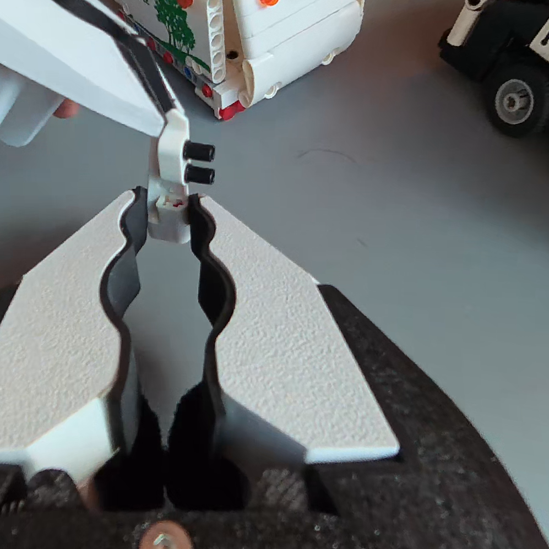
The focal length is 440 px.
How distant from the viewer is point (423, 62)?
22.7 cm

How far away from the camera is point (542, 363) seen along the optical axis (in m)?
0.177

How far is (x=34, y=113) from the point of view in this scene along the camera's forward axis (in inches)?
5.28

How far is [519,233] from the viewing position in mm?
196

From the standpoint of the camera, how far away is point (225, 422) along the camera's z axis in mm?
72

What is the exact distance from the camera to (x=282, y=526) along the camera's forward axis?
0.055 metres

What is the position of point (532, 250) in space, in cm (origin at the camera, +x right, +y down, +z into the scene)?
(9.1, -1.0, 19.3)

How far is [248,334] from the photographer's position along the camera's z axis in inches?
3.33

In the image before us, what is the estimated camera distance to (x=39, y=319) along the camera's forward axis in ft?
0.256

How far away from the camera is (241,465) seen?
75 mm
